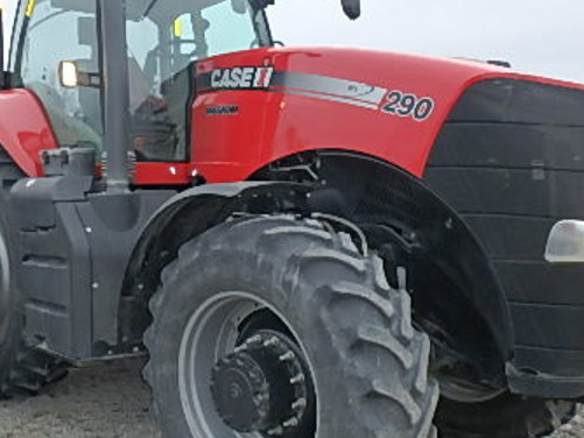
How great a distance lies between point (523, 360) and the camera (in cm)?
263

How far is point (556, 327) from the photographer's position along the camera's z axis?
2.56 m

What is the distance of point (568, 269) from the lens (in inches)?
99.3

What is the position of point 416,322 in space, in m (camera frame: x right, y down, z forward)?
(0.48, 0.40, 3.05)

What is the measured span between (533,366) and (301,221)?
90cm

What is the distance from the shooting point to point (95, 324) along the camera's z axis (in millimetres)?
3312

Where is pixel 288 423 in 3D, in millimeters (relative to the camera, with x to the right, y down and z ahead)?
(-13, 708, 2669)

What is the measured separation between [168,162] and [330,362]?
160cm

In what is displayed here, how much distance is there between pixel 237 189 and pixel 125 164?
2.92ft

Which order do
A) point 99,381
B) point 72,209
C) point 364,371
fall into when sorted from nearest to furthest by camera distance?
point 364,371, point 72,209, point 99,381

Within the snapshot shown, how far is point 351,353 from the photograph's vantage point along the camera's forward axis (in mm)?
2367

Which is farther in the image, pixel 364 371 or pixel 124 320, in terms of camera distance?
pixel 124 320

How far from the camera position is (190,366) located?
2922 millimetres

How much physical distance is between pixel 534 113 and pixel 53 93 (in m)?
2.53

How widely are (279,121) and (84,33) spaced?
4.47ft

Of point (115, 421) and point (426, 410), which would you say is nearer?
point (426, 410)

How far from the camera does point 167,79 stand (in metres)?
3.75

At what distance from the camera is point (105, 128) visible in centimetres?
344

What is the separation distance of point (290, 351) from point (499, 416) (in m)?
1.30

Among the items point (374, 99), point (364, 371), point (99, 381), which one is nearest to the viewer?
point (364, 371)

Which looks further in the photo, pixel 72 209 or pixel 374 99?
pixel 72 209

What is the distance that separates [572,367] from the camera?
2.58 m

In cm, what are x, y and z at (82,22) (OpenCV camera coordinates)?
(-106, -99, 390)
